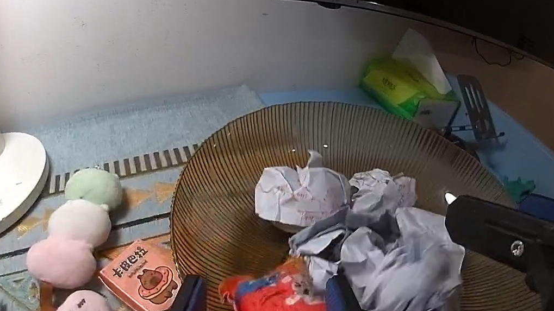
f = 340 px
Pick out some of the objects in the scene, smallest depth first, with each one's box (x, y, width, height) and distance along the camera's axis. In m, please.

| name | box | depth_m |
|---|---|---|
| plush ball toy | [26, 199, 85, 90] | 0.191 |
| plush ball toy | [65, 168, 58, 43] | 0.239 |
| green tissue pack | [360, 58, 99, 71] | 0.427 |

